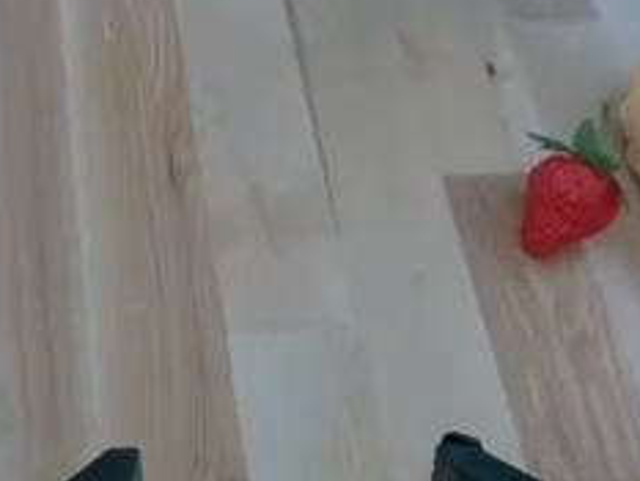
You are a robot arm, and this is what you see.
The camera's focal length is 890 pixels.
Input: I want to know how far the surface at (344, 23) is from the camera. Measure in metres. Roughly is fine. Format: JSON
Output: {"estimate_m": 0.36}
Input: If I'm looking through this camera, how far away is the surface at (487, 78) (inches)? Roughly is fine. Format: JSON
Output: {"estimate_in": 14}
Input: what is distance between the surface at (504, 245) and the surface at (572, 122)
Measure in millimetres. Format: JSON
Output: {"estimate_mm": 69}
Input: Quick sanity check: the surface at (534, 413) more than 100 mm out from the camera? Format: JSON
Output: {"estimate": true}
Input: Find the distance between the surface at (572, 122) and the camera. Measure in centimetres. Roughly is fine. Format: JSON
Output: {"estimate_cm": 36}
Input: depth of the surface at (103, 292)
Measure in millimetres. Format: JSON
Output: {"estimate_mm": 279}
